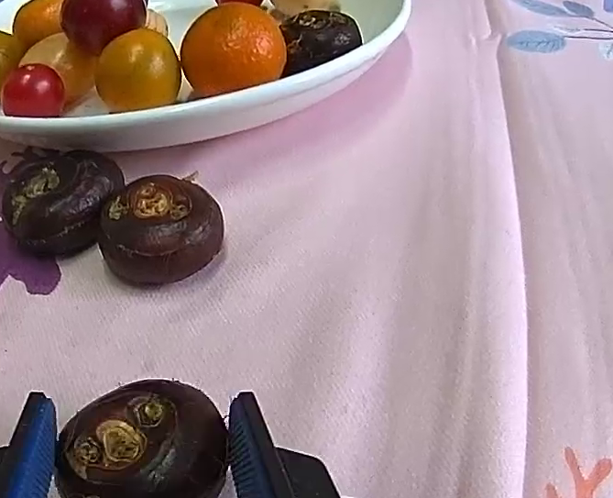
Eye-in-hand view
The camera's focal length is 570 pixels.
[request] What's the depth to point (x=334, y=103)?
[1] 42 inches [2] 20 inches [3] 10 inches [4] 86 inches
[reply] [3] 10 inches
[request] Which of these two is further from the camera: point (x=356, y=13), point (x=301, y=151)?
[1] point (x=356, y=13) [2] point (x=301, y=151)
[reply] [1] point (x=356, y=13)
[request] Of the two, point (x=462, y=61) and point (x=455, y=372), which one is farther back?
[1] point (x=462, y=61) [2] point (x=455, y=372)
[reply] [1] point (x=462, y=61)
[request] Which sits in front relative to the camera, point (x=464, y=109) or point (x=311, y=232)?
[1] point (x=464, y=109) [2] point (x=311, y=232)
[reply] [2] point (x=311, y=232)
